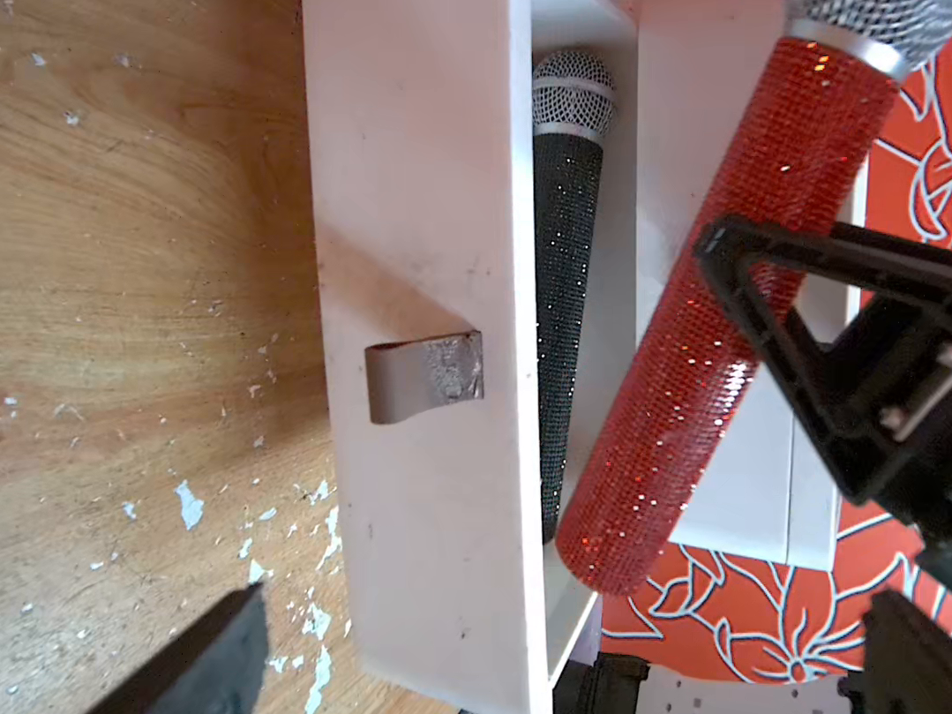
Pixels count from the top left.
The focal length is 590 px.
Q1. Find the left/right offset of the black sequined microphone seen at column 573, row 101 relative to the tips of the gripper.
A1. Right 1.0 centimeters.

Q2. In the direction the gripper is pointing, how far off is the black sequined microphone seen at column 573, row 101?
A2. About 23.8 centimeters.

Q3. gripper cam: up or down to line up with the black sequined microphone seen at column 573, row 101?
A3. Up.

